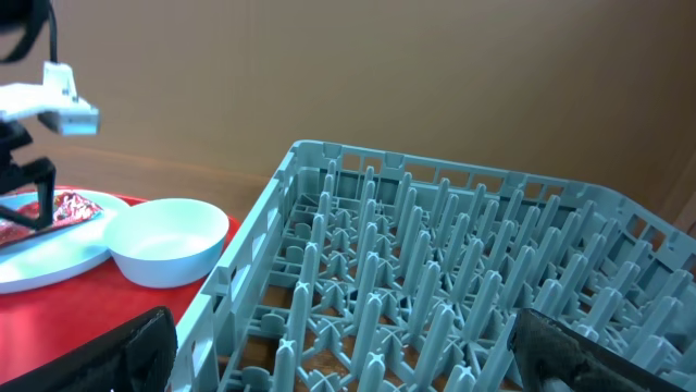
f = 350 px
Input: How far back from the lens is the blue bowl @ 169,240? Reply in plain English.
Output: The blue bowl @ 169,240 appears at a camera distance of 40.6 centimetres.
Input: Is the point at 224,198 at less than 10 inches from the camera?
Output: no
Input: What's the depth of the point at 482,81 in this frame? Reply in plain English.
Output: From the viewpoint of this photo, the point at 482,81 is 55.7 centimetres away.
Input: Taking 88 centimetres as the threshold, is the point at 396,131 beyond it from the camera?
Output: no
